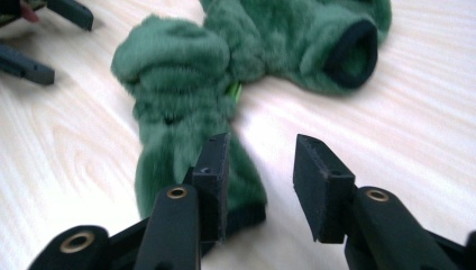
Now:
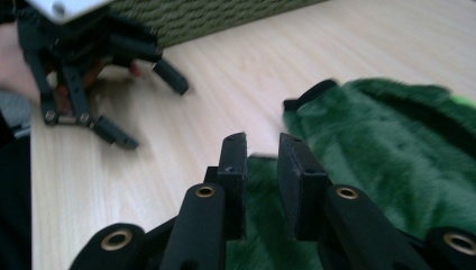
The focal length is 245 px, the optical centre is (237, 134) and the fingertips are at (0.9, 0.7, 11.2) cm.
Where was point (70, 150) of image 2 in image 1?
out of view
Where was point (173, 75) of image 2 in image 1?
[72, 5]
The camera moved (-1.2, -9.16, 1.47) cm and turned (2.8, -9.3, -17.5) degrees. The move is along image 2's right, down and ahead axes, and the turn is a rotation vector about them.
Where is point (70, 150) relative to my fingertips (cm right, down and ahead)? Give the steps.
In image 1: out of view, so can't triangulate
Estimated depth: about 23.8 cm
Right of the camera: about -16.4 cm
Down from the camera: about 1.5 cm
From the fingertips = (right, down, depth) - fingertips = (-16.4, 1.5, 23.8) - (0.9, 0.7, 11.2) = (-17.3, 0.8, 12.6) cm
Would closing now pinch that exact spot? no
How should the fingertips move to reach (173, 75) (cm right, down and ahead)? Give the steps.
In image 1: (72, 5)
Lens distortion: small
With the camera's turn undone = (72, 5) rotated by (-2.8, 9.3, 17.5) degrees = (166, -5)
Shift in y = -5 - 75 = -80 px
Pixels from centre = -5 - 134 = -139 px
Depth = (focal length * move down - pixels from centre * move ahead) / shift = (245 * (-9.16) - (-139) * 1.47) / (-80) = (-2244.2 - (-204.33)) / (-80) = -2039.87 / (-80) = 25.5 cm
Right of the camera = (x - centre x) * depth / focal length = (173 - 237) * 25.5 / 245 = -6.7 cm
Down from the camera = (y - centre y) * depth / focal length = (75 - 134) * 25.5 / 245 = -6.1 cm
From the fingertips = (right, down, depth) - fingertips = (-6.7, -6.1, 25.5) - (0.9, 0.7, 11.2) = (-7.6, -6.8, 14.3) cm
Would closing now pinch that exact spot? no
